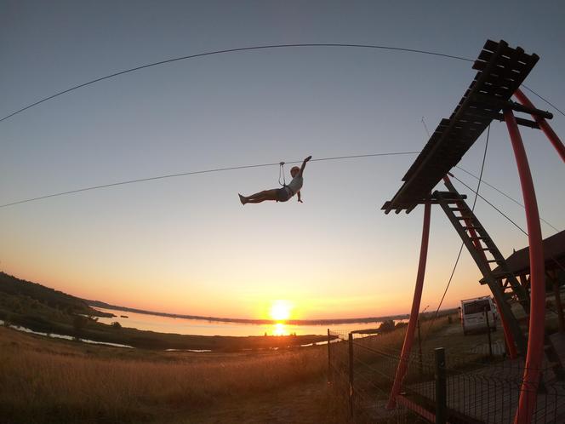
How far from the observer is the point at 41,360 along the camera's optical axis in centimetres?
1442

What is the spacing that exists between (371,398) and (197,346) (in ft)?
178

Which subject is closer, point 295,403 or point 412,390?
point 412,390

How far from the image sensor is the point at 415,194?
7.86m

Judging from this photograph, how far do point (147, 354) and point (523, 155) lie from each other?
4156 cm

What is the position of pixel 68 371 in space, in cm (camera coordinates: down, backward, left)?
(600, -1223, 805)

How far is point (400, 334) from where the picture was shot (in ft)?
88.5

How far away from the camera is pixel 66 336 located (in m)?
50.4

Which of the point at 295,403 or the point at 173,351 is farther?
the point at 173,351

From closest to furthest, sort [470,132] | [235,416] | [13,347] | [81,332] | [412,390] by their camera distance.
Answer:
[470,132]
[412,390]
[235,416]
[13,347]
[81,332]

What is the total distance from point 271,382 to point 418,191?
33.7 ft

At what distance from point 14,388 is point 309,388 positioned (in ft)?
32.5

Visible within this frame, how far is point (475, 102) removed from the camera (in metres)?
5.16

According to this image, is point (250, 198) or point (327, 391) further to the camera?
point (327, 391)

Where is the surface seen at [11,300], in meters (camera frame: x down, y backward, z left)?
(18.74, -68.50, 57.12)

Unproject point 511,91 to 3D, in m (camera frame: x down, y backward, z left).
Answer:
(-1.91, -5.16, -3.64)

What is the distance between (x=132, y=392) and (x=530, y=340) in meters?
12.1

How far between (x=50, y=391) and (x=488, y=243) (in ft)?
42.3

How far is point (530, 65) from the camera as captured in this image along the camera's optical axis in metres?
4.82

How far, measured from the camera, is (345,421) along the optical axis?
759 centimetres

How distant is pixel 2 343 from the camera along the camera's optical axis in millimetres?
20672

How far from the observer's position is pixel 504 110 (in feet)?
17.1

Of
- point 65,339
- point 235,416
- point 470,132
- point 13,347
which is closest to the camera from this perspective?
point 470,132
